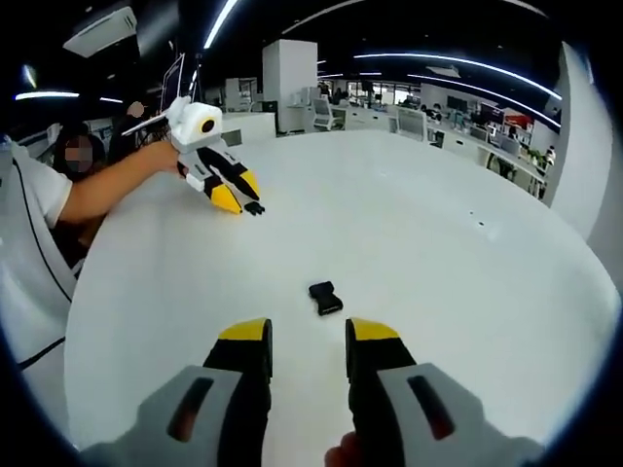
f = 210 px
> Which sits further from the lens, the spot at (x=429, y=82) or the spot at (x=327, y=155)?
the spot at (x=429, y=82)
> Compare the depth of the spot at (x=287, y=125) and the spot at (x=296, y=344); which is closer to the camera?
the spot at (x=296, y=344)
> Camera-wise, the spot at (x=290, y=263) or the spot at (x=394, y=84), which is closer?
the spot at (x=290, y=263)
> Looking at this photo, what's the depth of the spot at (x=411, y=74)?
11.4 feet
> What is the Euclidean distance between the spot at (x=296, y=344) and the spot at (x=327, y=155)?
1.6 feet
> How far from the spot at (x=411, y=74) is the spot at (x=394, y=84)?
1.8 feet
